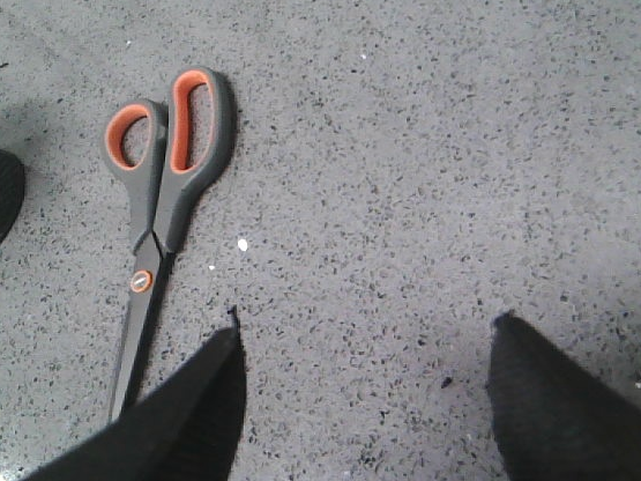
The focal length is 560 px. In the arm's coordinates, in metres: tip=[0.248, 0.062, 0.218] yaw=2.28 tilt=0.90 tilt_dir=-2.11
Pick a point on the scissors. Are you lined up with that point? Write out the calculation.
Scissors: at (164, 186)
Spot straight below the gripper: (482, 420)
Gap right in the picture ≈ -0.142 m
Gap up in the picture ≈ 0.118 m
Picture right, in the arm's axes = (cos(yaw), sin(yaw)) = (cos(2.28), sin(2.28)) = (-0.651, 0.759)
Picture up, in the arm's axes = (-sin(yaw), cos(yaw)) = (-0.759, -0.651)
Move = gap right × picture right + gap up × picture up = -0.142 × (-0.651, 0.759) + 0.118 × (-0.759, -0.651) = (0.003, -0.185) m
Goal = tip + move = (0.248, 0.062) + (0.003, -0.185) = (0.251, -0.123) m
Distance to move = √(0.003² + (-0.185)²) = 0.185 m
Lined up (within 0.02 m)? 0.185 ≥ 0.02, so no
